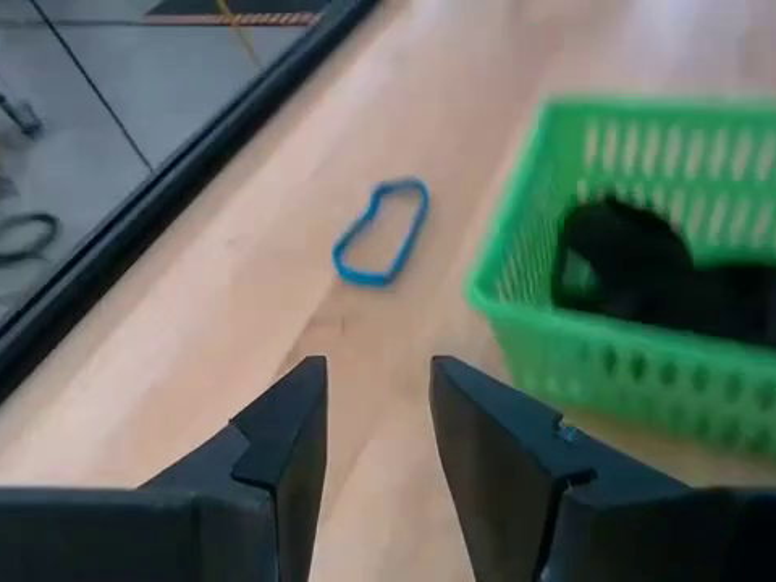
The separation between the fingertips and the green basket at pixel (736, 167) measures 16.0 cm.
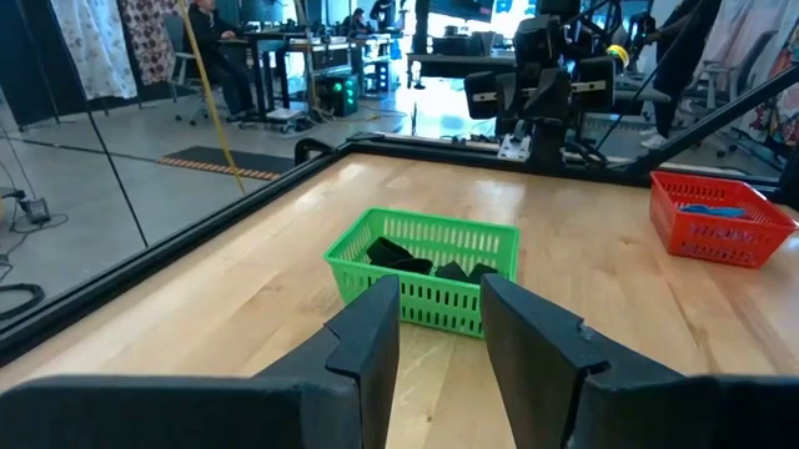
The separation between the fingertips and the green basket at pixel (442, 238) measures 29.0 cm.
